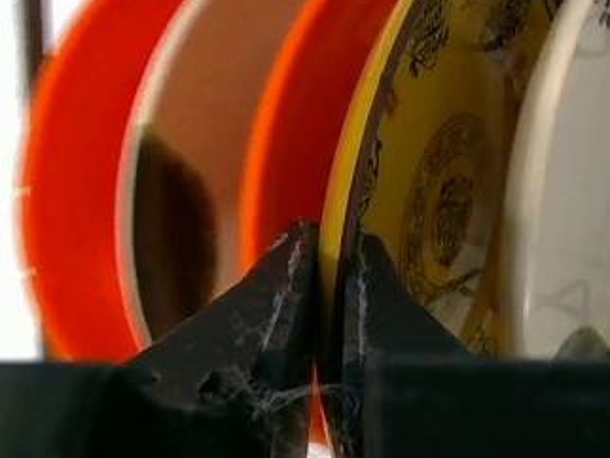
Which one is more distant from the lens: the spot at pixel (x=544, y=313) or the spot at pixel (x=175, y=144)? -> the spot at pixel (x=175, y=144)
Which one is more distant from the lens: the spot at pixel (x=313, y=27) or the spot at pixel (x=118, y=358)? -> the spot at pixel (x=118, y=358)
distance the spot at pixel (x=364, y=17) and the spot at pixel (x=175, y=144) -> 0.053 m
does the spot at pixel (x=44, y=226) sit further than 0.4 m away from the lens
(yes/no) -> no
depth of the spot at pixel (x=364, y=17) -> 0.173 m
